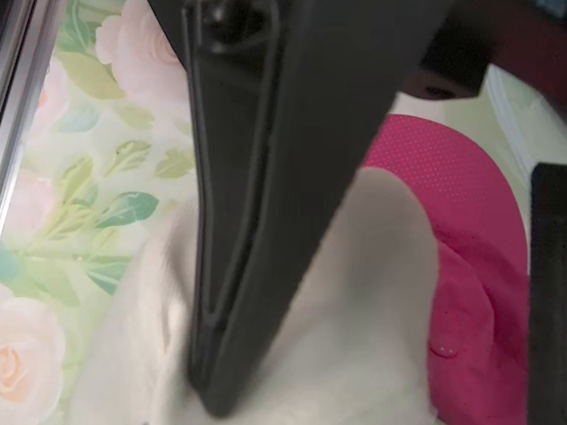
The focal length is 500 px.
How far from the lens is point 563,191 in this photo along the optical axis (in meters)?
0.144

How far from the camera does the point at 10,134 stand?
32.7 cm

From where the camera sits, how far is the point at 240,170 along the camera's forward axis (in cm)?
8.5

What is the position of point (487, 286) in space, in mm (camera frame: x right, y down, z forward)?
(124, 41, 361)

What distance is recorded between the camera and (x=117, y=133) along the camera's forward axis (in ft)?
1.166

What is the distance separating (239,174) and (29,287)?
274mm

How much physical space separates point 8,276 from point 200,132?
273mm

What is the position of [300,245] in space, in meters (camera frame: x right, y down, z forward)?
(0.002, 0.005, 0.085)

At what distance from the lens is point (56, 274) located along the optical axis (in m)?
0.311

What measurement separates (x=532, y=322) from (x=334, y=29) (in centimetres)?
10.1

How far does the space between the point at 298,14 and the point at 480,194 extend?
0.360 metres

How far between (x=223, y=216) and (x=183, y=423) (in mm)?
34

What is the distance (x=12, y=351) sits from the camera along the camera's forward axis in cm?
28.8

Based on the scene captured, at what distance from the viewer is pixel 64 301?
30.8 cm

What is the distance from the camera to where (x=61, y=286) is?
0.310 metres

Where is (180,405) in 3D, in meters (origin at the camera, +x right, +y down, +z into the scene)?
(-0.019, 0.032, 0.091)

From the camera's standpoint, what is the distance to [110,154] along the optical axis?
0.348 meters

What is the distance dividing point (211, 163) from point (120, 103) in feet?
1.008
